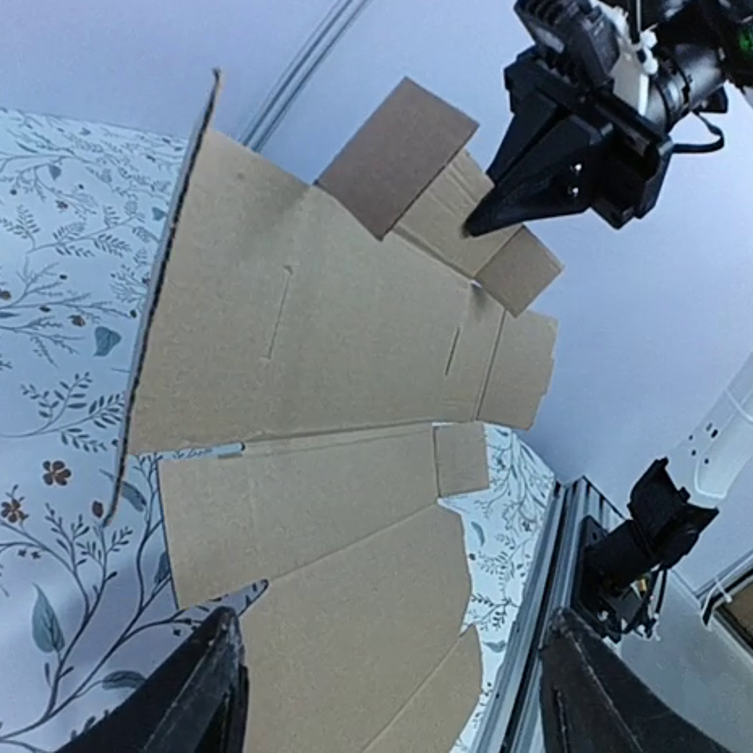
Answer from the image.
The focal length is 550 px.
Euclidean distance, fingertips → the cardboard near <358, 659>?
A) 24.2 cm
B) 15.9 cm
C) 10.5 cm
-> B)
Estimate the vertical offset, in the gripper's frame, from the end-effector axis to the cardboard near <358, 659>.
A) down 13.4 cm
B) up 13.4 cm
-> A)
